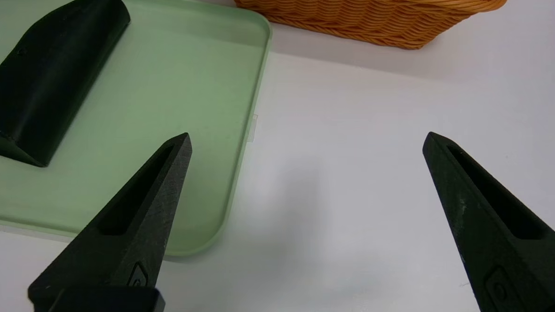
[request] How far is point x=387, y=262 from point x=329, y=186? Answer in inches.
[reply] ~3.0 in.
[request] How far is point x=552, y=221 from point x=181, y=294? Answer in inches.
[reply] ~12.5 in.
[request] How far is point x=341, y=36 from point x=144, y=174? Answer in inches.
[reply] ~12.5 in.
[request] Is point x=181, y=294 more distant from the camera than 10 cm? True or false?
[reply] True.
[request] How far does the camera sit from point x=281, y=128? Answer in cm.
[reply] ~29.0 cm.
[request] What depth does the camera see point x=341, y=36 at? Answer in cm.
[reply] ~35.4 cm.
